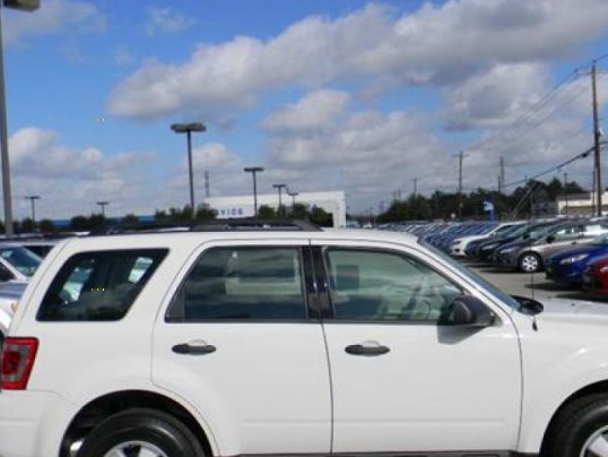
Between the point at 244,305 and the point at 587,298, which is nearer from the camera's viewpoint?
the point at 244,305

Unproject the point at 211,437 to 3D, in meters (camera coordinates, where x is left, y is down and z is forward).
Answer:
(0.54, 1.22, 4.21)

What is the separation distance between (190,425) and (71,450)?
71 cm

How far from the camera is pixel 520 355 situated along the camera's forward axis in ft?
13.7

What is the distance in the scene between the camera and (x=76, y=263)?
4.57 metres

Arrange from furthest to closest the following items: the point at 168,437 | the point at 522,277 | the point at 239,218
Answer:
the point at 522,277, the point at 239,218, the point at 168,437

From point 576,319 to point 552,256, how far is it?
1686 centimetres

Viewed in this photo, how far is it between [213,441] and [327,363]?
0.81 metres

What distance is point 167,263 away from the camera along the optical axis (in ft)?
14.6

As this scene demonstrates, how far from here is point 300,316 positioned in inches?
170

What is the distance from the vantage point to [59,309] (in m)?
4.43

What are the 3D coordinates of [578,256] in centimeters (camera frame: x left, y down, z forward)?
(-669, 68, 1740)

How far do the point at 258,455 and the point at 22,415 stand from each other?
1424mm

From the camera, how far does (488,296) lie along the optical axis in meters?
4.34

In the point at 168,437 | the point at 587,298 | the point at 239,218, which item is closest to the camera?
the point at 168,437

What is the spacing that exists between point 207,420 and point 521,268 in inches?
800

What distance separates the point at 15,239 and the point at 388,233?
40.7 ft

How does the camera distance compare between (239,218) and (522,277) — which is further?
(522,277)

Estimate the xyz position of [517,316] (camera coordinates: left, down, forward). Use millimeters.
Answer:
(-1292, 532, 4325)

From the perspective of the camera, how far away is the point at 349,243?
4.49m

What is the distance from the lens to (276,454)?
4.23 meters

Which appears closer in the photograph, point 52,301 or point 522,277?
point 52,301

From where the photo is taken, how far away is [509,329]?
4.23m
